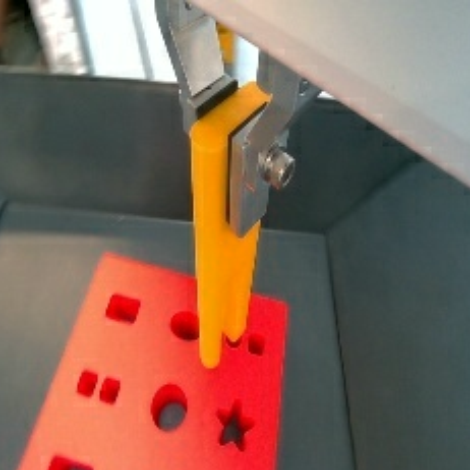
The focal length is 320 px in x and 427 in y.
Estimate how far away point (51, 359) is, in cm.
38.2
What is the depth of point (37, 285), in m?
0.424
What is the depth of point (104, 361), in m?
0.333
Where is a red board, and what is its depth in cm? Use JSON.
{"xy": [131, 426], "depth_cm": 30.7}
